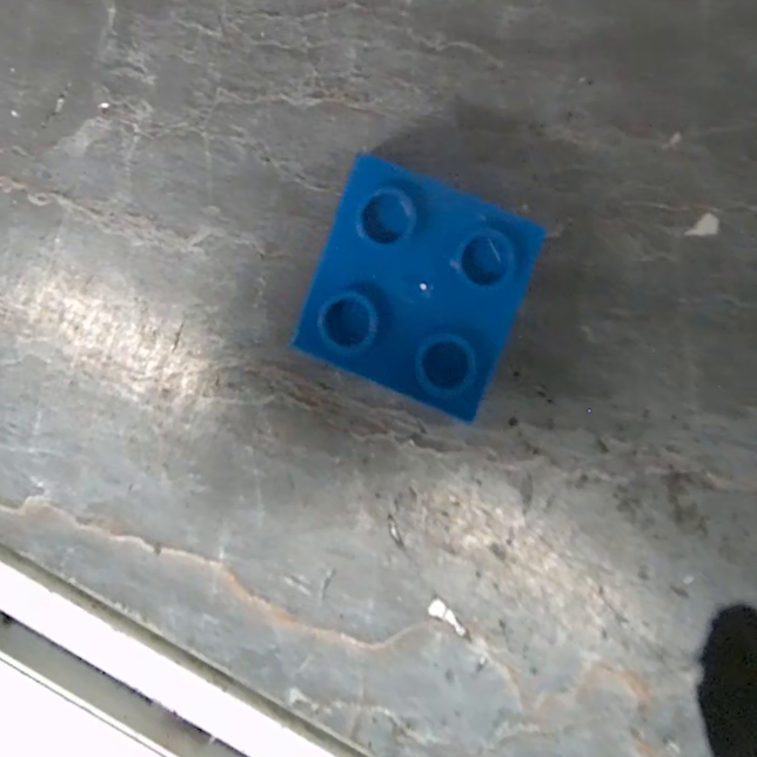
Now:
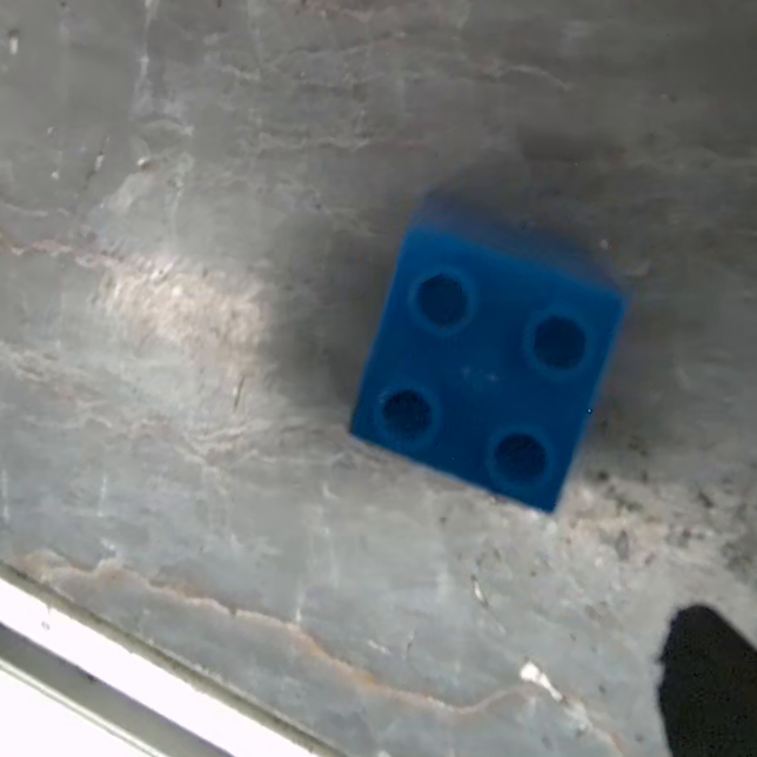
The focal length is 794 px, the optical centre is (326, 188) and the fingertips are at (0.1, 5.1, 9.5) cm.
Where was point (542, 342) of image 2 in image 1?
[470, 258]
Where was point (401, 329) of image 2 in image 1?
[345, 243]
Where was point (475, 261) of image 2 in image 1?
[416, 187]
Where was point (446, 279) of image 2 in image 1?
[389, 198]
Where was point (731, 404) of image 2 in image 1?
[628, 358]
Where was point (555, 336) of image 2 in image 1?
[483, 253]
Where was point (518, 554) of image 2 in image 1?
[433, 493]
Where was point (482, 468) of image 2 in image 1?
[411, 375]
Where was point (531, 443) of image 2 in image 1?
[456, 350]
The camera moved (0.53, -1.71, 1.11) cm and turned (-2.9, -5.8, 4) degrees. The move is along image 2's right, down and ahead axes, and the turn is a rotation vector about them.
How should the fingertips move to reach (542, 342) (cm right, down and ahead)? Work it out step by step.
In image 1: (470, 258)
Lens distortion: small
With the camera's turn undone = (470, 258) rotated by (2.9, 5.8, -4) degrees = (558, 206)
Parallax in y = 206 - 342 = -136 px
Pixels from centre = 206 - 188 = 18 px
Depth = (focal length * move down - pixels from centre * move ahead) / parallax = (794 * (-1.71) - 18 * 1.11) / (-136) = (-1357.74 - 19.98) / (-136) = -1377.72 / (-136) = 10.1 cm
Right of the camera ~ 2.7 cm
Down from the camera ~ 1.8 cm
From the fingertips = (right, down, depth) - fingertips = (2.7, 1.8, 10.1) - (0.1, 5.1, 9.5) = (2.6, -3.3, 0.6) cm
Would closing now pinch that exact spot? no
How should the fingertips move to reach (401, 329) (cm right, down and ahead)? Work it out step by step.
In image 1: (345, 243)
Lens distortion: small
With the camera's turn undone = (345, 243) rotated by (2.9, 5.8, -4) degrees = (428, 199)
Parallax in y = 199 - 329 = -130 px
Pixels from centre = 199 - 188 = 11 px
Depth = (focal length * move down - pixels from centre * move ahead) / parallax = (794 * (-1.71) - 11 * 1.11) / (-130) = (-1357.74 - 12.21) / (-130) = -1369.95 / (-130) = 10.5 cm
Right of the camera ~ 1.0 cm
Down from the camera ~ 1.7 cm
From the fingertips = (right, down, depth) - fingertips = (1.0, 1.7, 10.5) - (0.1, 5.1, 9.5) = (0.9, -3.4, 1.0) cm
Would closing now pinch that exact spot? no
